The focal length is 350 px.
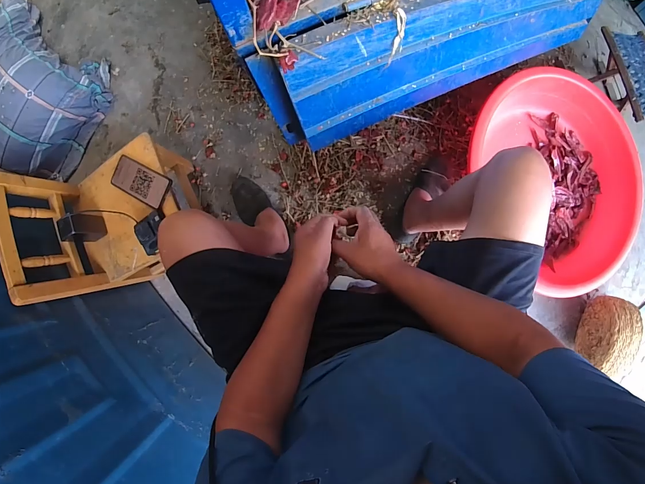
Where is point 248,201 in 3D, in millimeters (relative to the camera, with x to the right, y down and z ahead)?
(-204, -109, 940)

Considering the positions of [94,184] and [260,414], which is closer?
[260,414]

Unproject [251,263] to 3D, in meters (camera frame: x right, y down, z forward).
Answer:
(-0.106, 0.034, 0.521)

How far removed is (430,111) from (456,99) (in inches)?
4.58

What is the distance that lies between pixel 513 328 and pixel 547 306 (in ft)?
2.775

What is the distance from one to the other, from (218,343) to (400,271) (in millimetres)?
291

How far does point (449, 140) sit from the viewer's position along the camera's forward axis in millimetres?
978

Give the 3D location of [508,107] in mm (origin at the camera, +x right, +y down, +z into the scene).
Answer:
(598, -421, 952)

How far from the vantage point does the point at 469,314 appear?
0.414 meters

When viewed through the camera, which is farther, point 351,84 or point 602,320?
point 602,320

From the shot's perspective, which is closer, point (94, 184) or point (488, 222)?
point (488, 222)

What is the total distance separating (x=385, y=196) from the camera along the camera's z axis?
1004 mm

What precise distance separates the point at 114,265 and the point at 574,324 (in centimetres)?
145.6

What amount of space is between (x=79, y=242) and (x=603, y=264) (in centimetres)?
146.7

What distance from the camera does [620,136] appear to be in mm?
794

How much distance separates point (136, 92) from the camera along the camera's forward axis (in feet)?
3.385

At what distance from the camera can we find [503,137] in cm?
95.3

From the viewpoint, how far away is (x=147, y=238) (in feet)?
2.241

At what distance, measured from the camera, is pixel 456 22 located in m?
0.487

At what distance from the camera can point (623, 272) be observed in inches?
39.65

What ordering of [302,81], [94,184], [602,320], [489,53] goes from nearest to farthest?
[302,81] < [489,53] < [94,184] < [602,320]

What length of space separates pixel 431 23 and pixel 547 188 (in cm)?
33.2

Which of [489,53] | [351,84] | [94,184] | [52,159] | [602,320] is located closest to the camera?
[351,84]
